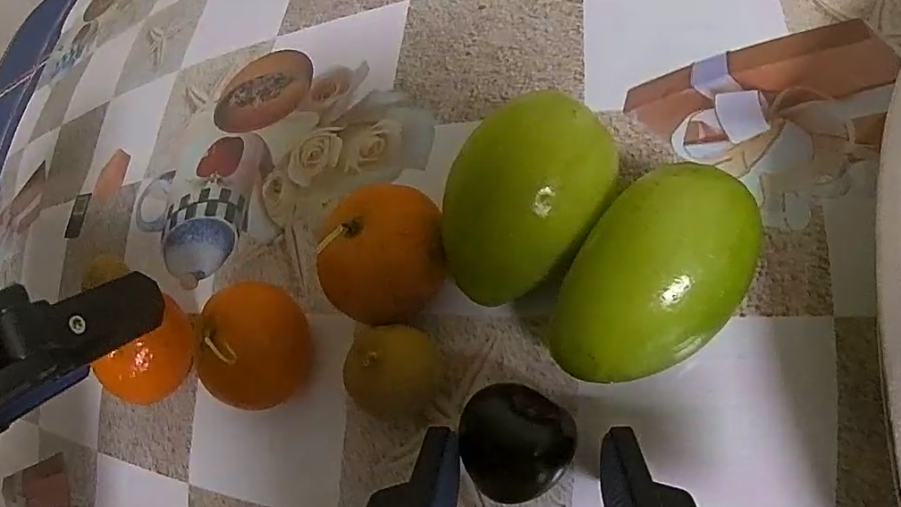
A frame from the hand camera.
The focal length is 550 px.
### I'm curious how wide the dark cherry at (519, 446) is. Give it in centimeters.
~2.7 cm

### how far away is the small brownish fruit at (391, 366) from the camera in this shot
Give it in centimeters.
~12.9 cm

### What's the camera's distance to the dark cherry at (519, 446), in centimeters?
~11.8 cm

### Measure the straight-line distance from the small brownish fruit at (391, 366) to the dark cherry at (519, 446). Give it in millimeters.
~37 mm

